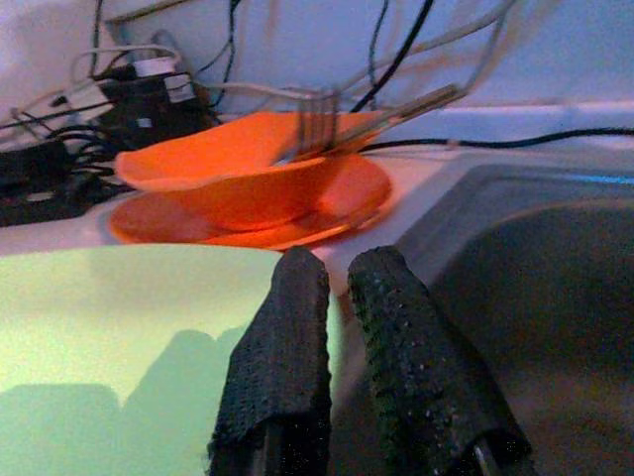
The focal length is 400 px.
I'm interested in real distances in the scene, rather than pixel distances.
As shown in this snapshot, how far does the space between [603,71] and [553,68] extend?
3.5 centimetres

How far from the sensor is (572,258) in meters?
0.260

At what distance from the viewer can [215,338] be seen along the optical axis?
16.5 cm

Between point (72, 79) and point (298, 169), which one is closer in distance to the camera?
point (298, 169)

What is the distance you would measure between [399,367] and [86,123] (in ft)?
1.966

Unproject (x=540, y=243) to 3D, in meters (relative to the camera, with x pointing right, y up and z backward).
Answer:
(0.147, -0.008, -0.258)

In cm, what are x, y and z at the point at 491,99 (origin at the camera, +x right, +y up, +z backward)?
(16.2, 12.1, -36.3)

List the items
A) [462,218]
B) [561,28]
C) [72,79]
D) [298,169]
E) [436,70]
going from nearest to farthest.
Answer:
[298,169] → [462,218] → [561,28] → [436,70] → [72,79]

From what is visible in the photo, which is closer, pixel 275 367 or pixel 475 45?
pixel 275 367

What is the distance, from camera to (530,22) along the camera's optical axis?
0.316 meters

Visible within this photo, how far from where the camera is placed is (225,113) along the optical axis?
1.869 ft

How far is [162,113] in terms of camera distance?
0.534 metres

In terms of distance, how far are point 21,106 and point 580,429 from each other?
77.3cm

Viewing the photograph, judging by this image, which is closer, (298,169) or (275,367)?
(275,367)

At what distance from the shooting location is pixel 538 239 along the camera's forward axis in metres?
0.257

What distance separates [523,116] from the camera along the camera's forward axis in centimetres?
34.8

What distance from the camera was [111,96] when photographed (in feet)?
1.758

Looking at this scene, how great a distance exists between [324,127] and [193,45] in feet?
1.492

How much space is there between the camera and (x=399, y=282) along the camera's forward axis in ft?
0.267

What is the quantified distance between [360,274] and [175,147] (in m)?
0.287

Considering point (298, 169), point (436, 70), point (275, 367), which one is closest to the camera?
point (275, 367)

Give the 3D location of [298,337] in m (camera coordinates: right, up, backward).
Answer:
(-0.003, -0.018, -0.066)
